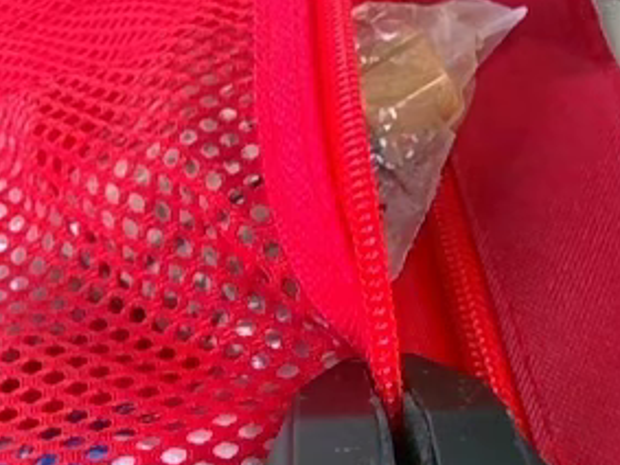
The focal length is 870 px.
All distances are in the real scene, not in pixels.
spatial distance the spot at pixel (423, 9) to the spot at pixel (224, 358) ... 8cm
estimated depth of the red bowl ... can't see any red bowl
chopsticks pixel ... can't see any chopsticks
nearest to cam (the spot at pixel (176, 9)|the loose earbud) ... not in this picture
pixel of the packet ... (417, 104)
camera range gap the spot at pixel (167, 264) over the spot at pixel (277, 463) ... 5cm
